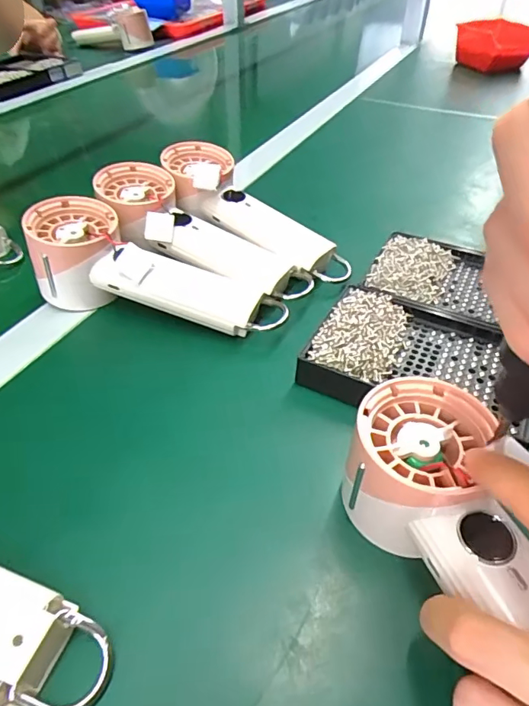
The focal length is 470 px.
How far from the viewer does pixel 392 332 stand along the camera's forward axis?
1.026ft

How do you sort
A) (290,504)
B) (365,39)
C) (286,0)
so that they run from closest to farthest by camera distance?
(290,504)
(286,0)
(365,39)

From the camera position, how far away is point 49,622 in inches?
7.12

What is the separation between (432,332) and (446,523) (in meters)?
0.156

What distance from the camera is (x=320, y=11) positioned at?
1.622 m

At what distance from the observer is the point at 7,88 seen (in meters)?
0.753

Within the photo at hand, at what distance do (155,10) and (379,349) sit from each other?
1.205 meters

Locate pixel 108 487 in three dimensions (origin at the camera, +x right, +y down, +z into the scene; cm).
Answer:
(-9.1, 7.9, 27.7)

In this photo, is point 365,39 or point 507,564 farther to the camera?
point 365,39

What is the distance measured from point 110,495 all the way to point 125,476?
14 mm

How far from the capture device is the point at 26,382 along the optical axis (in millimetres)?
315

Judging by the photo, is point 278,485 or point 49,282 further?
point 49,282

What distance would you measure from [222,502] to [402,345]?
15.1 cm

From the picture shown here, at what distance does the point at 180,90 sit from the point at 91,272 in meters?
1.117

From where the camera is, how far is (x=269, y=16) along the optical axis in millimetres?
1383

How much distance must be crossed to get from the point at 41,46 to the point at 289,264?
847 millimetres

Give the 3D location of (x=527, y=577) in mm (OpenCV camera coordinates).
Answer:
(98, 84, 177)

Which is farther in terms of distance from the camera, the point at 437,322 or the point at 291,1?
the point at 291,1

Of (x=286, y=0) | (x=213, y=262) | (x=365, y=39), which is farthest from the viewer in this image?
(x=365, y=39)

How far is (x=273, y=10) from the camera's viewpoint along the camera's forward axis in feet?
4.624

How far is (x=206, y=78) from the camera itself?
1281 millimetres

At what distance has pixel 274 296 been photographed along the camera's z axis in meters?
0.350

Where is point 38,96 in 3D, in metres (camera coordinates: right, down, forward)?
(-0.383, -0.435, 0.804)
